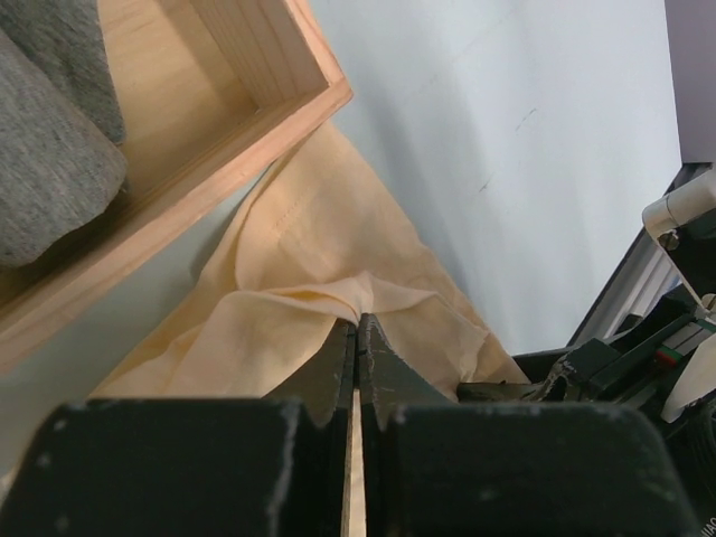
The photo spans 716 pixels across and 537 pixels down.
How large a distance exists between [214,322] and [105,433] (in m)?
0.122

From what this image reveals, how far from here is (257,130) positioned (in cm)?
12.8

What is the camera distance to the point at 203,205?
0.351ft

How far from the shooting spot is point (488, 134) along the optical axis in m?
0.243

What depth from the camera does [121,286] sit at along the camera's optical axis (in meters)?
0.142

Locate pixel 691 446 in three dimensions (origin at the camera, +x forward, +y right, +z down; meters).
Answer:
(0.143, 0.109, 0.058)

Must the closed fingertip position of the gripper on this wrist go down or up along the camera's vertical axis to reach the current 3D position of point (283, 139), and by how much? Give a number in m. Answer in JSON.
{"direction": "up", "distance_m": 0.053}

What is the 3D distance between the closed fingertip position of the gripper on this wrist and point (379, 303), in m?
0.054

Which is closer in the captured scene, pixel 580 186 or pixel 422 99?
pixel 422 99

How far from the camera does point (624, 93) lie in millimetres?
333

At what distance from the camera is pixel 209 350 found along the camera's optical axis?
15.1 centimetres

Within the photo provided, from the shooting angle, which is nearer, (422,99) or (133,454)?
(133,454)

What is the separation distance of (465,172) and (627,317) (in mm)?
258

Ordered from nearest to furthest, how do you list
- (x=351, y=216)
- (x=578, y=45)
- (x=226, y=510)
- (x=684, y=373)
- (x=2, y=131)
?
(x=226, y=510)
(x=2, y=131)
(x=684, y=373)
(x=351, y=216)
(x=578, y=45)

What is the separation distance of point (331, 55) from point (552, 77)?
206 mm

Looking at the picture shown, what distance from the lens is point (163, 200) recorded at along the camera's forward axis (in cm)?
11.4

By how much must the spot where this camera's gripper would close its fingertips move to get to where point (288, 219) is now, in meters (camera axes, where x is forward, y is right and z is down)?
(0.023, -0.027, -0.038)

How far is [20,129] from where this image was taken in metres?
0.085

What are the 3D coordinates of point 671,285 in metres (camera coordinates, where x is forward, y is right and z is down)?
(0.442, 0.317, 0.014)

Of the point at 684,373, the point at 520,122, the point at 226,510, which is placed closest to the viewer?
the point at 226,510

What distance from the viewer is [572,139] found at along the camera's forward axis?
0.296 m

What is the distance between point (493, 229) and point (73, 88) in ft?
0.693

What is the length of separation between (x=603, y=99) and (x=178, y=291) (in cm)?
31.9

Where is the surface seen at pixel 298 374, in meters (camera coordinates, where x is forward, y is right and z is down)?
(0.092, -0.013, 0.022)

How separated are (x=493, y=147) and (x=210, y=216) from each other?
0.166 m

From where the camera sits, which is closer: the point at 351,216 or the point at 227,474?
the point at 227,474

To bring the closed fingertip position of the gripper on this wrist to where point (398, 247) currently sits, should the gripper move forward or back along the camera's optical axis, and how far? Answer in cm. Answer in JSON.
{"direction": "forward", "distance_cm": 6.0}
